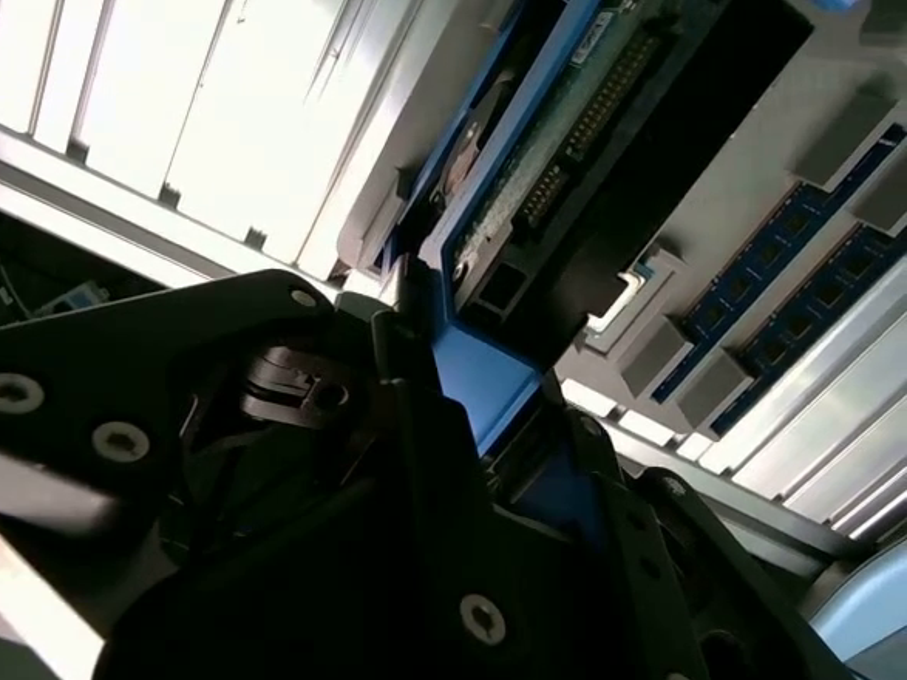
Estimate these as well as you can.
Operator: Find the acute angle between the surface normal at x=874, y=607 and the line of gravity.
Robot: 5 degrees
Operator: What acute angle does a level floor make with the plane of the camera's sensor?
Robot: 29 degrees
